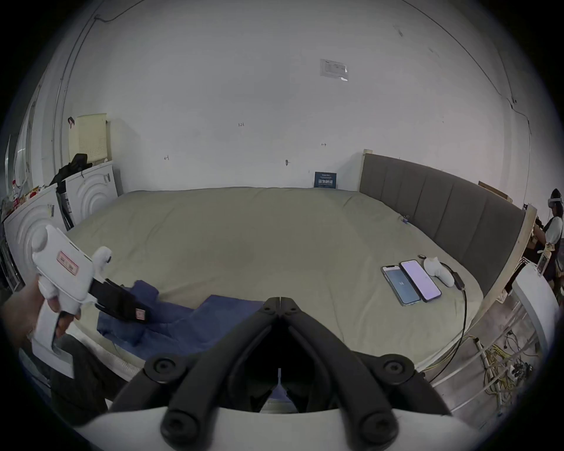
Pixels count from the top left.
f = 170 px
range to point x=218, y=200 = 88 centimeters
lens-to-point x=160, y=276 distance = 35 centimeters
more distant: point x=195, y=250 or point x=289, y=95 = point x=289, y=95
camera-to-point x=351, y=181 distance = 125 centimeters
